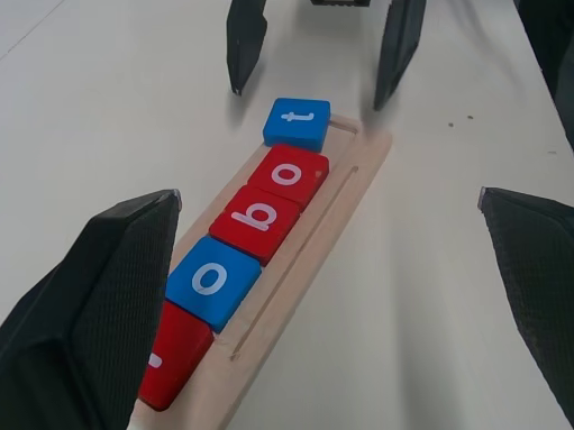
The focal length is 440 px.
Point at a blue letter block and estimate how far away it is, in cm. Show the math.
Position in the image: (213, 276)
Opposite edges: (190, 311), (232, 248)
Size in the image = √((232 − 190)² + (311 − 248)²) = 76 px
Real size ≈ 3.3 cm
Depth = focal length × real size ÷ size in the image = 440 × 3.3 ÷ 76 = 19.1 cm
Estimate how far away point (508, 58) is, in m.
0.299
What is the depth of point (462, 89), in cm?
28.1
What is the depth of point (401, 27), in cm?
23.2
